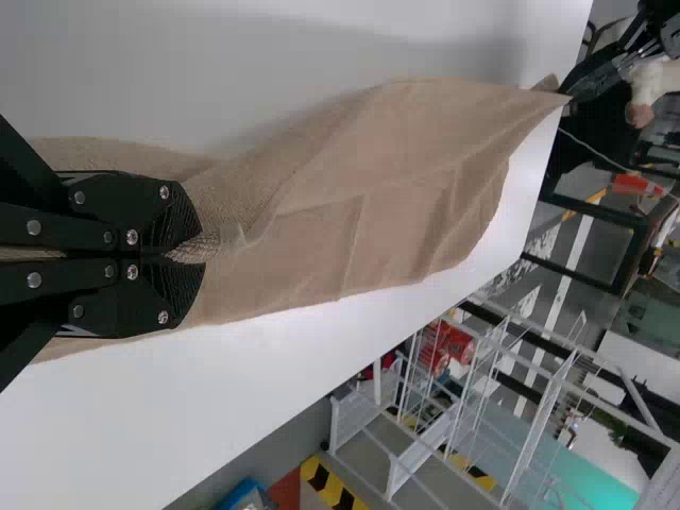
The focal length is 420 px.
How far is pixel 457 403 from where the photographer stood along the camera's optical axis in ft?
7.241

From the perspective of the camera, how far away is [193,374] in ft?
1.319

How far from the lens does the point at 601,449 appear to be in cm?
810.9

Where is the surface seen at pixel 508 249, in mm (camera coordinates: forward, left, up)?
(928, -363, 7)

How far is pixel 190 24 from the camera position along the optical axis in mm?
283

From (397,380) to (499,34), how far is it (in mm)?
2177

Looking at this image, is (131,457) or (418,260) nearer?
(131,457)

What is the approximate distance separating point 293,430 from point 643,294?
1074.5 centimetres

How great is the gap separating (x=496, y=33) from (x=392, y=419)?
1.845 m

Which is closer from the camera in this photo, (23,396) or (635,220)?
(23,396)

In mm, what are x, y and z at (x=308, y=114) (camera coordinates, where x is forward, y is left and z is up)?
(384, 33, 127)

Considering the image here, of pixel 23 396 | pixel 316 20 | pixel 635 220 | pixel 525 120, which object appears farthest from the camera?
pixel 635 220

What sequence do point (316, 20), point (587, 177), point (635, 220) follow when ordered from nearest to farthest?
point (316, 20) → point (635, 220) → point (587, 177)

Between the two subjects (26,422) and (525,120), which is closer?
(26,422)

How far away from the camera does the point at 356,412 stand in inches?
90.47

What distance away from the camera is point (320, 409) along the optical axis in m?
2.172

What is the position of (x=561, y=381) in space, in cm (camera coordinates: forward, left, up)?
(135.2, -70.5, -42.2)

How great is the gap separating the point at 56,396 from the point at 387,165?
1.264ft

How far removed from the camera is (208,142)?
324 mm

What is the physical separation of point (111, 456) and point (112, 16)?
1.150 feet

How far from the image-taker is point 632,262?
5.749 ft

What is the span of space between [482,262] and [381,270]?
360mm

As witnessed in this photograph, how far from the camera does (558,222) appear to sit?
419.6cm
